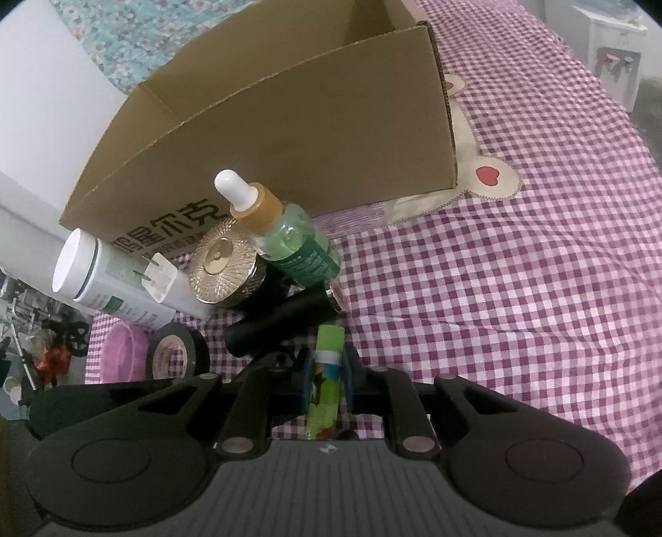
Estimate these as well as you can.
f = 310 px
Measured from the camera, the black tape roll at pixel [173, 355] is 0.20 meters away.
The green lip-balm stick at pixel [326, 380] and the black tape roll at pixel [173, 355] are 0.14 meters apart.
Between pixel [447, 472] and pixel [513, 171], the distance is 0.22 meters.
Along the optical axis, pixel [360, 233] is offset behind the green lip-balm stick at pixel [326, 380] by 0.11 meters.
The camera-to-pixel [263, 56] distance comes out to 0.29 meters.
